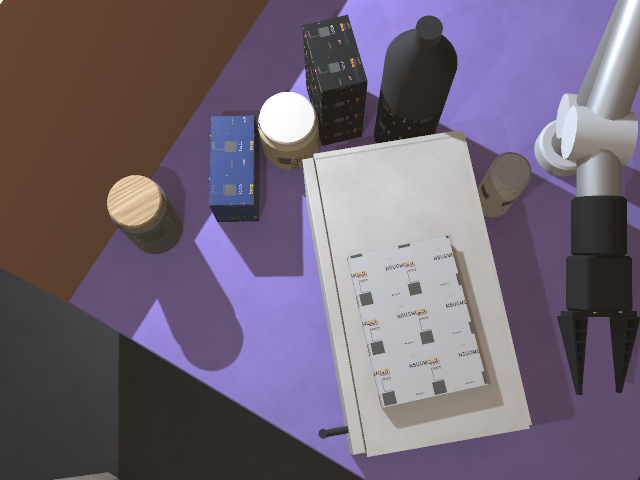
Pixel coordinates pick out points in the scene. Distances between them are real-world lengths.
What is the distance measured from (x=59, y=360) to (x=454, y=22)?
4.315 ft

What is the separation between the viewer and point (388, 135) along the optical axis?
42.61 inches

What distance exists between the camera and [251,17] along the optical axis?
1659 mm

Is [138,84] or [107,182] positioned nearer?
[138,84]

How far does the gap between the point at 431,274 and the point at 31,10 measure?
1.939 feet

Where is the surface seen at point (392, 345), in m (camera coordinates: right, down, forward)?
(0.082, 0.120, 0.881)

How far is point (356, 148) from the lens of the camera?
954mm

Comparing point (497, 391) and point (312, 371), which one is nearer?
point (497, 391)

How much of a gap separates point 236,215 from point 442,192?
1.027 feet

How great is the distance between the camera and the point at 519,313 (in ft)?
3.596

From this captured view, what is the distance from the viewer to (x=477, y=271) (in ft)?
2.999

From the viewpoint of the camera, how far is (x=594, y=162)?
0.854 metres

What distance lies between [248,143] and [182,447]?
107.5cm

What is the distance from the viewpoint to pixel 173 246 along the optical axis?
1.117 metres

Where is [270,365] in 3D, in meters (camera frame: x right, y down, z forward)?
(-0.069, 0.175, 1.081)

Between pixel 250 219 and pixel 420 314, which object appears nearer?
pixel 420 314

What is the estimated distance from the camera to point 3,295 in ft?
6.582

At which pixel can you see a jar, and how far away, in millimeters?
(144, 214), 991 millimeters

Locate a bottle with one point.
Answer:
(415,82)
